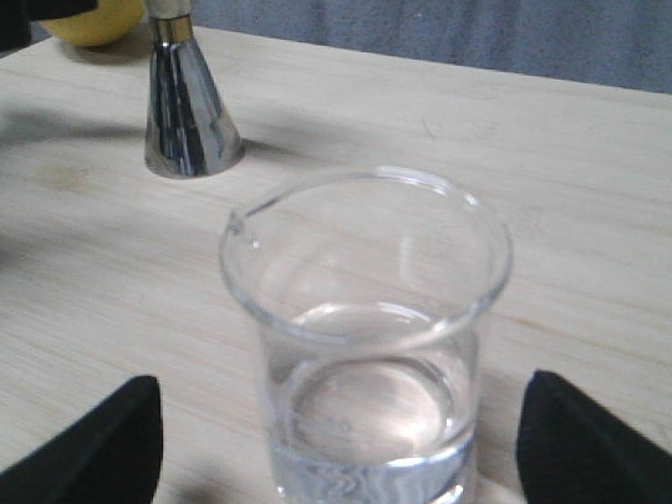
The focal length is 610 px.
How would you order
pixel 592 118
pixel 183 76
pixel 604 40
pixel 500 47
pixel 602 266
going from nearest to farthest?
pixel 602 266, pixel 183 76, pixel 592 118, pixel 604 40, pixel 500 47

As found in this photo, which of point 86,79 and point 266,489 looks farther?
point 86,79

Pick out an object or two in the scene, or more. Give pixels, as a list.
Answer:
- clear glass beaker [367, 361]

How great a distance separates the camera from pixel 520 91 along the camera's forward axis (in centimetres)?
29.1

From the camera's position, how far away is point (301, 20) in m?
0.540

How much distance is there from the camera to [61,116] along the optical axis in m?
0.288

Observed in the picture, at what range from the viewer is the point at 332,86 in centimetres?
30.5

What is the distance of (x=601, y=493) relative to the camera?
0.084 meters

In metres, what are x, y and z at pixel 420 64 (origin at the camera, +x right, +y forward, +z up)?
(0.045, 0.323, 0.100)

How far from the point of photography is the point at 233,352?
16.5cm

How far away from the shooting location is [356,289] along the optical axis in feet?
0.598

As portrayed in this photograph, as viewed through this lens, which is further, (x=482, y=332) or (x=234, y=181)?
(x=234, y=181)

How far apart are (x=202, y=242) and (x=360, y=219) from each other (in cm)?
5.4

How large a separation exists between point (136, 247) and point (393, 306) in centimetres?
9.0

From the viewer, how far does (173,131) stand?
0.767 ft

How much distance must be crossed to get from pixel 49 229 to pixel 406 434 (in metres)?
0.147

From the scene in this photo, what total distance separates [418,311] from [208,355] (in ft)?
0.195

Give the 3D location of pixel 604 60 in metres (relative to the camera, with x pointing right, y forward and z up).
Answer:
(0.189, 0.428, 0.135)
